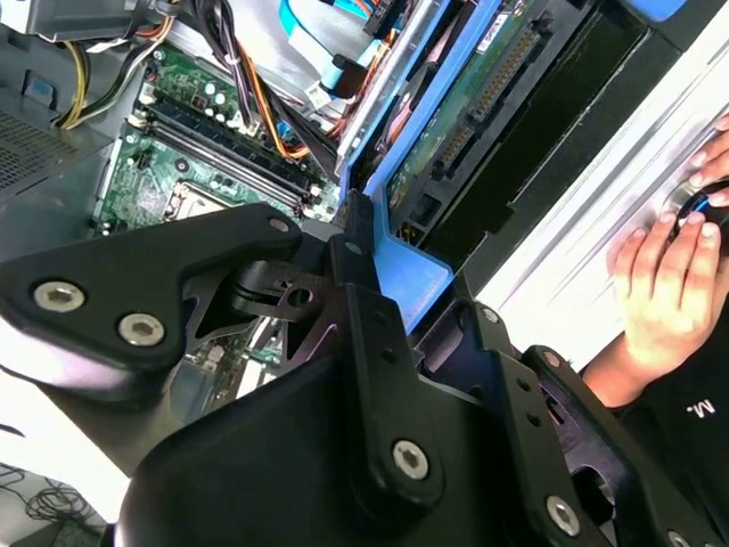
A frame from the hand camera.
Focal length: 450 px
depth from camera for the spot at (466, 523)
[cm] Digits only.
6.6
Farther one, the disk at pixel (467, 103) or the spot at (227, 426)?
disk at pixel (467, 103)
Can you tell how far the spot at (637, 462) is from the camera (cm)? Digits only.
9.1
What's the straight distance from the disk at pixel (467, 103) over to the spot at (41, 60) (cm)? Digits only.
37.1
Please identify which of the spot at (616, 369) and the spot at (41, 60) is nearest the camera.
spot at (41, 60)
